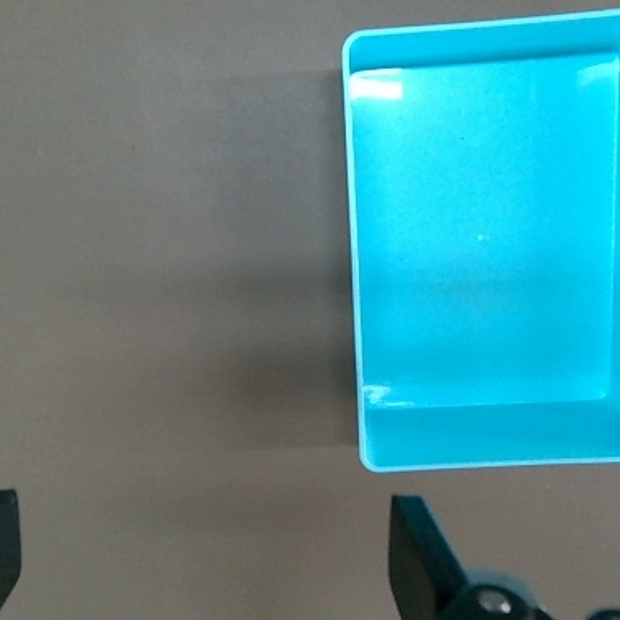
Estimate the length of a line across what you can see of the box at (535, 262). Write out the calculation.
Real size ≈ 30.9 cm
Edges: (526, 19), (544, 463)
Size in pixels = √((544 − 526)² + (463 − 19)²) = 444 px
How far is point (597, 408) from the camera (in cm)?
53.5
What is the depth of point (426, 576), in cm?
11.6
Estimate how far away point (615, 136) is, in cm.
51.3
